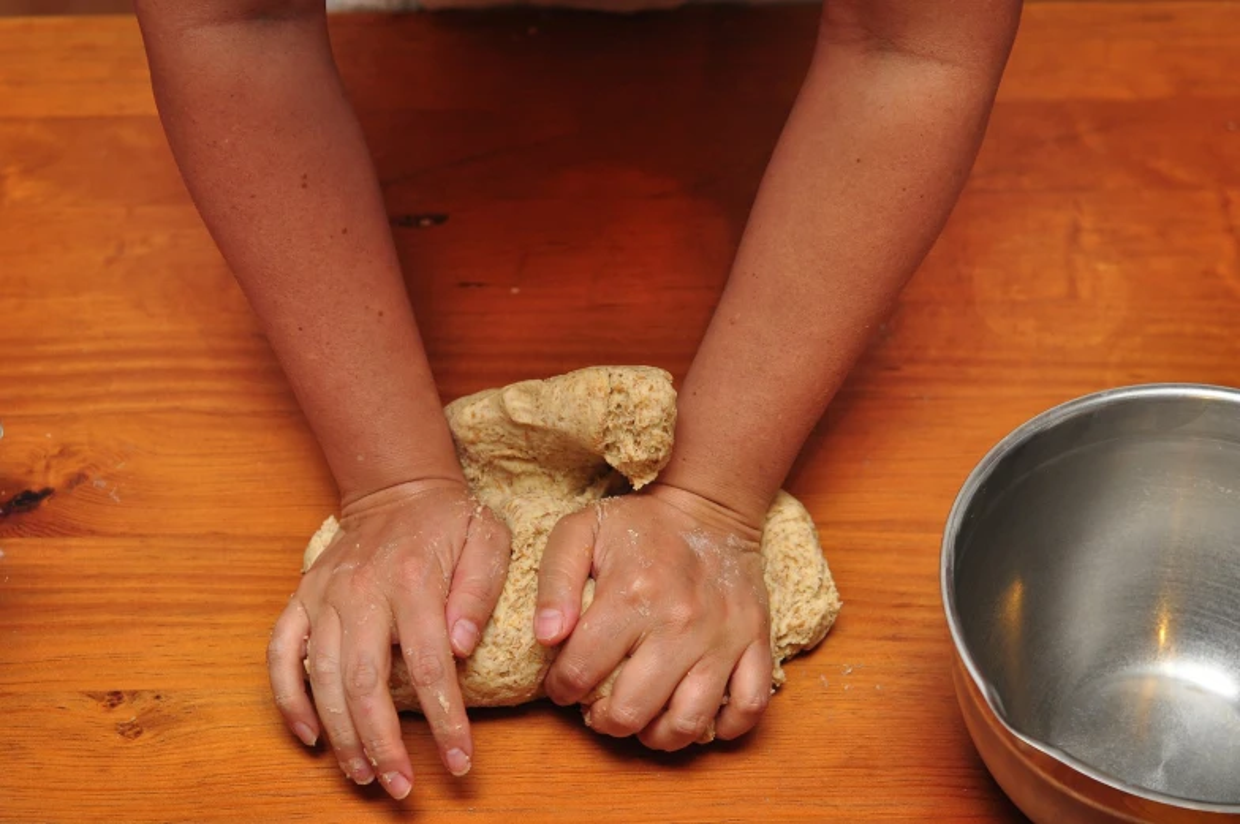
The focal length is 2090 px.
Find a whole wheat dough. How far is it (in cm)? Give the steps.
Position in the image: (574, 472)
Endpoints: (328, 519), (821, 552)
Size in the image = √((821 − 328)² + (552 − 519)²) = 494 px
Real size ≈ 25.0 cm
Distance from the camera = focal length × real size ÷ size in the image = 2090 × 25.0 ÷ 494 = 105.8 cm
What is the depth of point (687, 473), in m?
1.060
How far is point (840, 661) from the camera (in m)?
1.069
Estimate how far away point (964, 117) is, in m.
1.021
